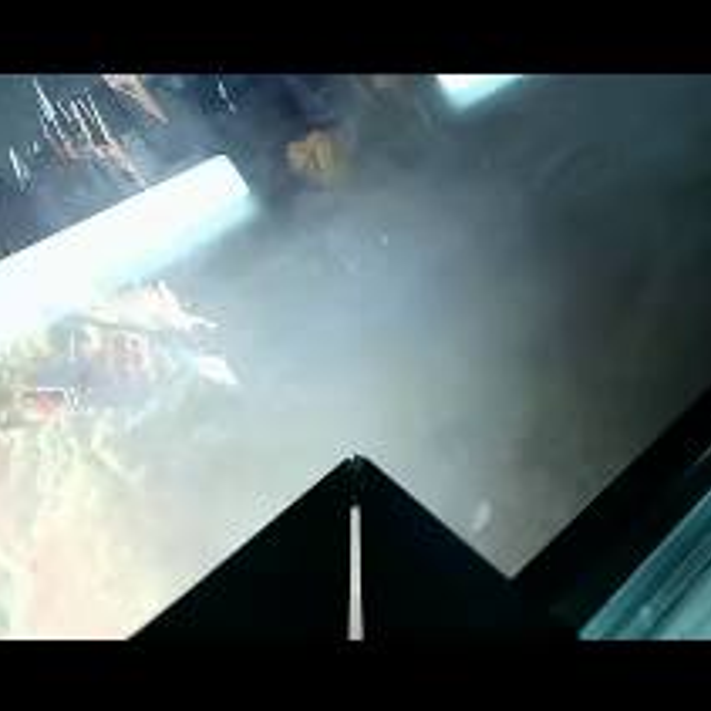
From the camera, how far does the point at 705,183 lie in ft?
2.410

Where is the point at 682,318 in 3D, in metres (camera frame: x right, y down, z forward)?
(0.273, -0.031, 0.684)

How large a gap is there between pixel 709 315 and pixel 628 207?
0.377 ft

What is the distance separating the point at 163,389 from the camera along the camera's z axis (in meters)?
0.512

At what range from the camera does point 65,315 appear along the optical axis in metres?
0.502

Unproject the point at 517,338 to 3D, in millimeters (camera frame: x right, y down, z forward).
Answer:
(123, -13, 618)

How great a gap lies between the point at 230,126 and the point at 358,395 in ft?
0.698

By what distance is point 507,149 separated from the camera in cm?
66.3

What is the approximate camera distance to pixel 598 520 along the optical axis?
604mm

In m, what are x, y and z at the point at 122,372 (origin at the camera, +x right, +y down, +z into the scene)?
(-0.146, 0.011, 0.506)

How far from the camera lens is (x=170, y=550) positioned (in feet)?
1.598

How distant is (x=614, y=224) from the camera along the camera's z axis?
683 mm

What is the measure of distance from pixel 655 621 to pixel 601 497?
98 millimetres

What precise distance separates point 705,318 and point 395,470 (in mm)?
322

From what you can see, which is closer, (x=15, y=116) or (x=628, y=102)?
(x=15, y=116)

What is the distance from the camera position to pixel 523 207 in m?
0.654

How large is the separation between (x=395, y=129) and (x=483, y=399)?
218 mm

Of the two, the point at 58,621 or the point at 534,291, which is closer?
the point at 58,621

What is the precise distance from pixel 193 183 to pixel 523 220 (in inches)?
10.35

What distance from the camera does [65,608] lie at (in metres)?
0.460
